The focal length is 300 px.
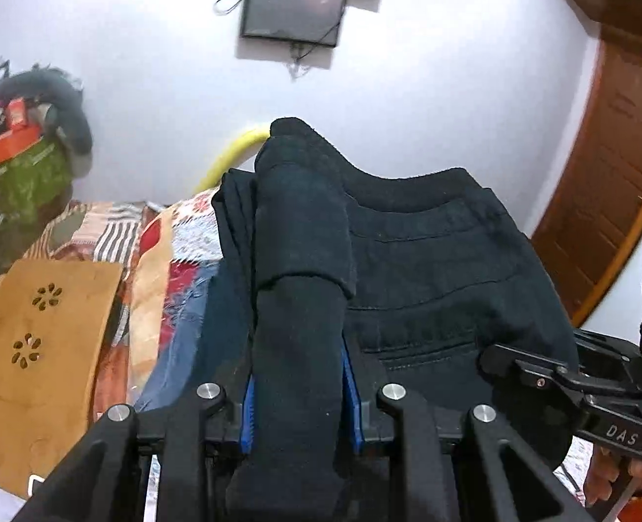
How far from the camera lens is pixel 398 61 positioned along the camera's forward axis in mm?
1128

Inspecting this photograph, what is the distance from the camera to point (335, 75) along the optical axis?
1133 mm

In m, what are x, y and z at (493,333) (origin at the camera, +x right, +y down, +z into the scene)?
(0.101, 0.042, 0.153)

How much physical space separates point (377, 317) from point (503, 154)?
195.5 centimetres

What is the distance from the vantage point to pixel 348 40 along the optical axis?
103.2 centimetres

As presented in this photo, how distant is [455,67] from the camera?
1178 millimetres

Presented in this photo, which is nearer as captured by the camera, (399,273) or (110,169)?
(399,273)

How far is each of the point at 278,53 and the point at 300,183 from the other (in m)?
1.225

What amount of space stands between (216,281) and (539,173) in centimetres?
230.1

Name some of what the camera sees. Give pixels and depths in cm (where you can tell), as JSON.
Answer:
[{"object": "small screen", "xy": [293, 10], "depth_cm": 85.7}, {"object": "brown wooden door", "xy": [616, 177]}]

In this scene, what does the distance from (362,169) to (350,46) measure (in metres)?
0.620

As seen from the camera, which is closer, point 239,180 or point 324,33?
point 239,180

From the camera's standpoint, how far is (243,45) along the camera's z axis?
96.5 cm

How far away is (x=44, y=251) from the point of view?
533 millimetres

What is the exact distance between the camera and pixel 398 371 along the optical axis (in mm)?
137

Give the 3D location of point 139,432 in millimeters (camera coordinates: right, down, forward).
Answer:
(-48, 47, 62)

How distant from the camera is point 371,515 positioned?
100mm

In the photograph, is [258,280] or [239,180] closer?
[258,280]
